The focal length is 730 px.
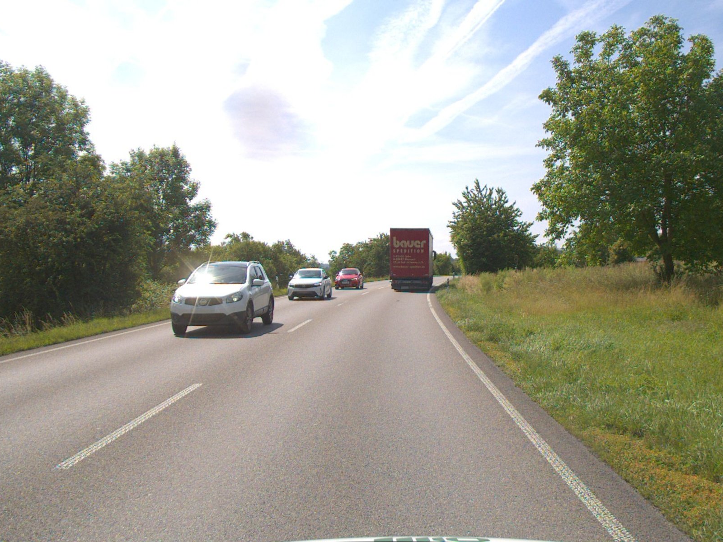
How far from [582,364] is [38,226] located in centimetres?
1829

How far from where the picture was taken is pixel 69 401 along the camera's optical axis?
8.66 m

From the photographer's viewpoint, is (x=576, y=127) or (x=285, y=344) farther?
(x=576, y=127)

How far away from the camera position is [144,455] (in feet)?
20.1

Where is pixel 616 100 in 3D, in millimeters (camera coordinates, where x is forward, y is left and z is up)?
(23812, -8441, 5370)

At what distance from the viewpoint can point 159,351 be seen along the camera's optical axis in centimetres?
1372

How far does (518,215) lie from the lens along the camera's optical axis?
71335 mm

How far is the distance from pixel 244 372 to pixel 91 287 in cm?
1538

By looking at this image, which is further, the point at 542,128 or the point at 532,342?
the point at 542,128

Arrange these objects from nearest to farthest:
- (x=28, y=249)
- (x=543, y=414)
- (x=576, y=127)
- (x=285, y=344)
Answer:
(x=543, y=414), (x=285, y=344), (x=28, y=249), (x=576, y=127)

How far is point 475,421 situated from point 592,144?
20.9 metres

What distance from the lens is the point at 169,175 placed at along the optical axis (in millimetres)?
49246

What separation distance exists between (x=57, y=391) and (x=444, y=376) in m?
5.13

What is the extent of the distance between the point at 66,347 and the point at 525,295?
1947 cm

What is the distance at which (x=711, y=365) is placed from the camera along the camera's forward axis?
972cm

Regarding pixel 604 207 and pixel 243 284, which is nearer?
pixel 243 284

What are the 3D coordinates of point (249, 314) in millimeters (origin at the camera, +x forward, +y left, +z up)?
(17665, 2694, -986)

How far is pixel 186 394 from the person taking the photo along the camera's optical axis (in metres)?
9.02

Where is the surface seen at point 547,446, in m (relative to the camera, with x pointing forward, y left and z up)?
(6.28, -1.61, -1.46)

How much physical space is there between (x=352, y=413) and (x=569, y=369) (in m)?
3.11

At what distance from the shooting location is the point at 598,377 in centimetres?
873

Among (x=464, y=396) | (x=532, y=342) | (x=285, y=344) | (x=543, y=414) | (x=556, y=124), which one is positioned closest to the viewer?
(x=543, y=414)

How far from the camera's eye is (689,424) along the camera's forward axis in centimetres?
644
